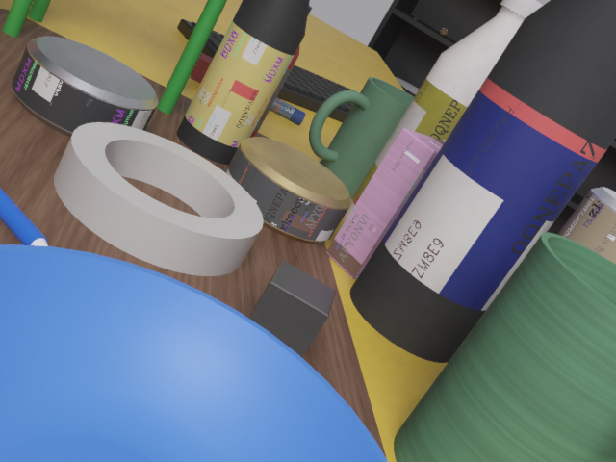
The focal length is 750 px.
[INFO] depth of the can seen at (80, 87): 0.431 metres
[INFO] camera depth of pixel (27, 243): 0.317 metres
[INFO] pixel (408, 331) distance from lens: 0.429 metres
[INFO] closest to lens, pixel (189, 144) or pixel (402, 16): Pixel (189, 144)
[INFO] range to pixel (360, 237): 0.480 metres
